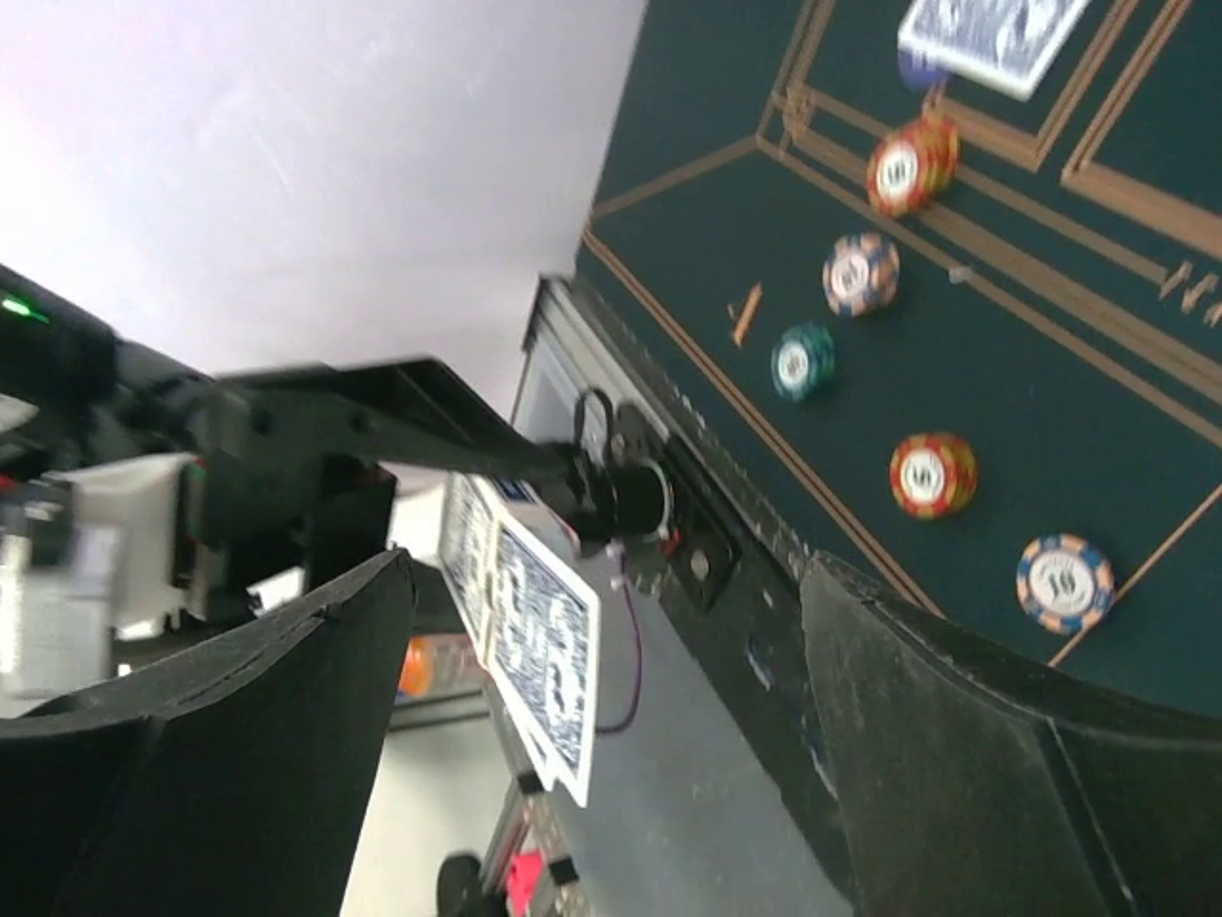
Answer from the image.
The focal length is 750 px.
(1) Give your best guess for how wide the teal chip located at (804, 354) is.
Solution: 1.5 inches
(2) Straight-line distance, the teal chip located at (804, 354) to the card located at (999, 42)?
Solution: 7.1 inches
